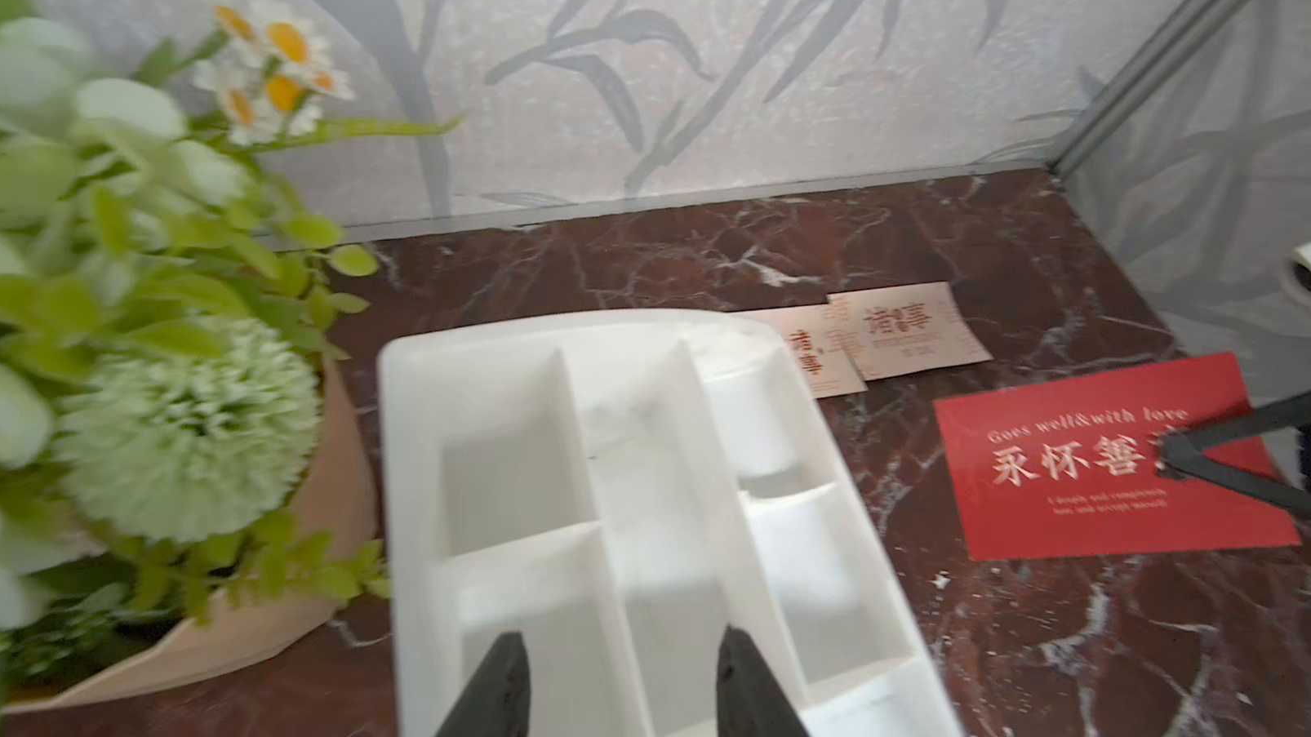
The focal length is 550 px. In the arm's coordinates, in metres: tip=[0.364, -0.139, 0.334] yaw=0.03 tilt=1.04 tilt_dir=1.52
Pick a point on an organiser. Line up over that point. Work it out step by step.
Organiser: at (622, 499)
Going straight down, the gripper lands at: (556, 704)
Offset right in the picture ≈ 0.016 m
Offset up in the picture ≈ 0.065 m
Picture right, in the arm's axes = (cos(yaw), sin(yaw)) = (cos(0.03), sin(0.03)) = (1.000, 0.030)
Picture up, in the arm's axes = (-sin(yaw), cos(yaw)) = (-0.030, 1.000)
Move = offset right × picture right + offset up × picture up = 0.016 × (1.000, 0.030) + 0.065 × (-0.030, 1.000) = (0.014, 0.065) m
Target = tip + move = (0.364, -0.139) + (0.014, 0.065) = (0.378, -0.074) m
Length of the move = √(0.014² + 0.065²) = 0.066 m
Lined up before moving (within 0.02 m)? 0.066 ≥ 0.02, so no
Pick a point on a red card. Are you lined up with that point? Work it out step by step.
Red card: at (1052, 451)
Going straight down, the gripper lands at: (556, 704)
Offset right in the picture ≈ 0.281 m
Offset up in the picture ≈ 0.117 m
Picture right, in the arm's axes = (cos(yaw), sin(yaw)) = (cos(0.03), sin(0.03)) = (1.000, 0.030)
Picture up, in the arm's axes = (-sin(yaw), cos(yaw)) = (-0.030, 1.000)
Move = offset right × picture right + offset up × picture up = 0.281 × (1.000, 0.030) + 0.117 × (-0.030, 1.000) = (0.277, 0.125) m
Target = tip + move = (0.364, -0.139) + (0.277, 0.125) = (0.641, -0.014) m
Length of the move = √(0.277² + 0.125²) = 0.304 m
Lined up (within 0.02 m)? 0.304 ≥ 0.02, so no
